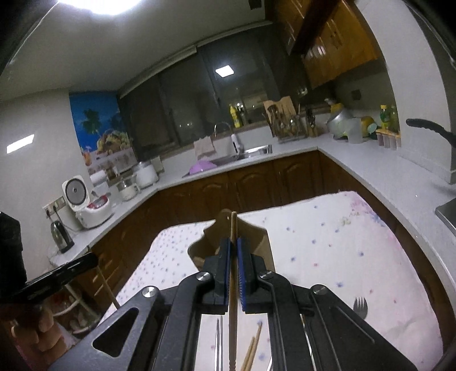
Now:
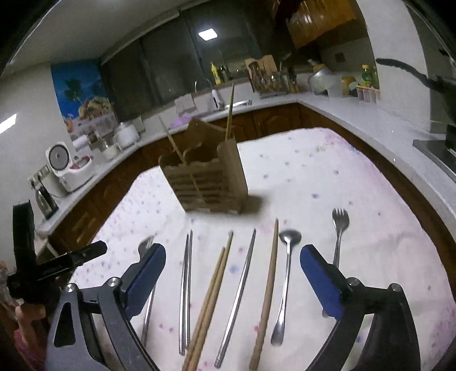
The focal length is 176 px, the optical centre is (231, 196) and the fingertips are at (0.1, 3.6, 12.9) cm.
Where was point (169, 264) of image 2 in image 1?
[201, 348]
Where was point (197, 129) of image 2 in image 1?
[227, 221]
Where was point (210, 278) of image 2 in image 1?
[241, 364]
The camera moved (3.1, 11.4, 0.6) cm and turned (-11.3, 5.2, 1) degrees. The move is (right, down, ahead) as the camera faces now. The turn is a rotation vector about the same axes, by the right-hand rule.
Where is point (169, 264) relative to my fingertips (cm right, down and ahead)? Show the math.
In image 1: (201, 348)
Lens distortion: too large to triangulate
Depth: about 27.5 cm
Right of the camera: about -10.7 cm
Down from the camera: about 11.9 cm
Offset = (right, down, depth) - fingertips = (-10.7, 11.9, 27.5) - (0.1, 3.6, 12.9) = (-10.8, 8.3, 14.6) cm
Between the fingers? no
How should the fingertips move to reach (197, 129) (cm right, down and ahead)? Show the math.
In image 1: (227, 221)
Lens distortion: too large to triangulate
Depth: about 32.4 cm
Right of the camera: about -6.8 cm
Down from the camera: about -13.2 cm
Offset = (right, down, depth) - fingertips = (-6.8, -13.2, 32.4) - (0.1, 3.6, 12.9) = (-6.9, -16.8, 19.5) cm
Between the fingers? no
